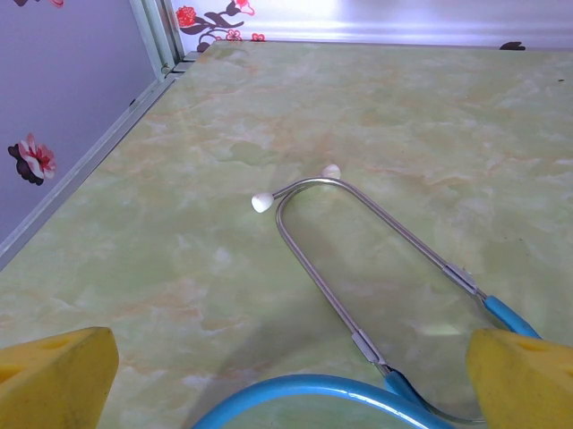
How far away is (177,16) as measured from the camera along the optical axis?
0.436 meters

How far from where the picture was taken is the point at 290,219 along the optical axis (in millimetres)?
226

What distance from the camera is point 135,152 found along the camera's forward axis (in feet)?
0.944

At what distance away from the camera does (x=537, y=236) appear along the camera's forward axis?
0.668ft

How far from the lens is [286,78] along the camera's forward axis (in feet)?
1.174

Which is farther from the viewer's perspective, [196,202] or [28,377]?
[196,202]

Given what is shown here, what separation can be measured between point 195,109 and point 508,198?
265 mm

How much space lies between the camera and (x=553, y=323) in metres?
0.168

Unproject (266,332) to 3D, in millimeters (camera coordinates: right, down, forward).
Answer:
(-10, 59, 176)

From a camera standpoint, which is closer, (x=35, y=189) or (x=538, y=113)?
(x=538, y=113)

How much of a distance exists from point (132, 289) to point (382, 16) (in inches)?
14.69

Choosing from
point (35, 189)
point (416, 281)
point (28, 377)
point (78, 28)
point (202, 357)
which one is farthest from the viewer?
point (78, 28)

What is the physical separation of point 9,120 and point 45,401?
0.302 meters

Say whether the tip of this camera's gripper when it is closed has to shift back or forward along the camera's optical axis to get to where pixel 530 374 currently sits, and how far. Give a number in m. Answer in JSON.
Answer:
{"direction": "back", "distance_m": 0.023}

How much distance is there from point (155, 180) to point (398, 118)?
203 millimetres

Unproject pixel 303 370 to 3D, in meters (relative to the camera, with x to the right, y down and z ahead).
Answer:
(0.008, 0.072, 0.161)

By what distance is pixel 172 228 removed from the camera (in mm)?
228

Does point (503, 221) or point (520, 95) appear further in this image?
point (520, 95)

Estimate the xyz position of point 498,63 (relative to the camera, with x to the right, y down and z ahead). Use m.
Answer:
(0.212, -0.151, 0.348)

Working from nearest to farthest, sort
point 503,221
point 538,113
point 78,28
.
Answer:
point 503,221 → point 538,113 → point 78,28

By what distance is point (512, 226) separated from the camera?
8.25 inches

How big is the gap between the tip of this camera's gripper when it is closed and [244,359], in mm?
85

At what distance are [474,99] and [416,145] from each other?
90 millimetres

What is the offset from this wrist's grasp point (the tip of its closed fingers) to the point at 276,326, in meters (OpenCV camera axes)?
(-0.006, 0.027, 0.082)

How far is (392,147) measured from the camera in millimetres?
270

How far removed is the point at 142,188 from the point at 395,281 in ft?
0.609

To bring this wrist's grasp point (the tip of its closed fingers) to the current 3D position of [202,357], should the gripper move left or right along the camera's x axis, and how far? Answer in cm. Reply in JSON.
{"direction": "left", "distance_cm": 4.1}
